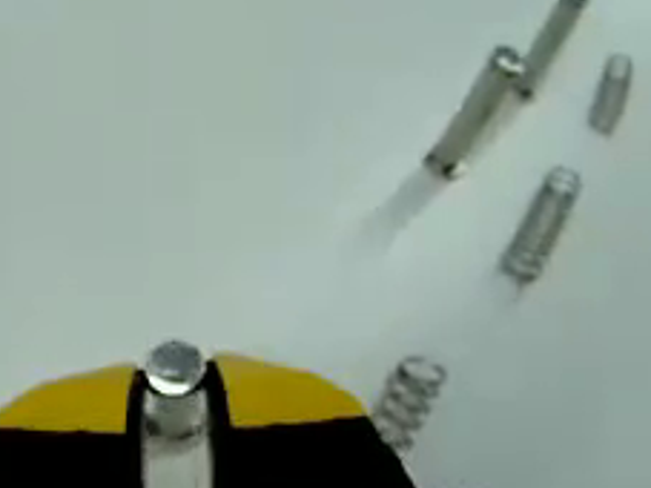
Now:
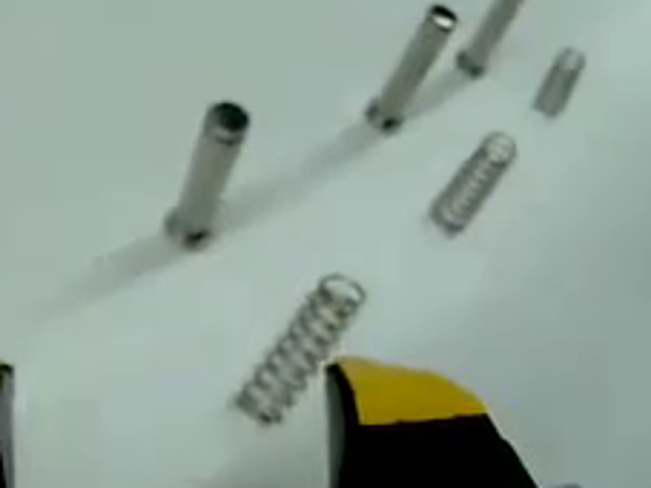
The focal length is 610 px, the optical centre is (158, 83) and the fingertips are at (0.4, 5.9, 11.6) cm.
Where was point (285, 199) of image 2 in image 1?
[348, 267]
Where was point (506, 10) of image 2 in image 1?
[559, 30]
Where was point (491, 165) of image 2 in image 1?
[557, 204]
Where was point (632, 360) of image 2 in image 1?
out of view
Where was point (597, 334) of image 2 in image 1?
out of view
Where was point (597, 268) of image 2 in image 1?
out of view
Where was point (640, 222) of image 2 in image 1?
out of view
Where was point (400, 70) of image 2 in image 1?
[463, 120]
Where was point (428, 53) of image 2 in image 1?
[492, 98]
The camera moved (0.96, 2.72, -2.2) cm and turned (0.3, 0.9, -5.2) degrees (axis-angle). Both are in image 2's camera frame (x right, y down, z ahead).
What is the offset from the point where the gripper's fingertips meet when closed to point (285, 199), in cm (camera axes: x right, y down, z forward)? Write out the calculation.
Same point in image 1: (348, 267)
Lens distortion: too large to triangulate
Estimated depth ≈ 20.9 cm
Right of the camera ≈ 4.5 cm
Down from the camera ≈ 4.1 cm
From the fingertips = (right, down, depth) − fingertips = (4.5, 4.1, 20.9) − (0.4, 5.9, 11.6) = (4.1, -1.8, 9.3) cm
Would the fingertips close on that exact spot? no
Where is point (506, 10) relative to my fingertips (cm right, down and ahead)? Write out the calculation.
Same point in image 1: (559, 30)
Lens distortion: too large to triangulate
Estimated depth ≈ 24.0 cm
Right of the camera ≈ 15.6 cm
Down from the camera ≈ -3.3 cm
From the fingertips = (right, down, depth) − fingertips = (15.6, -3.3, 24.0) − (0.4, 5.9, 11.6) = (15.2, -9.2, 12.4) cm
Would the fingertips close on that exact spot? no
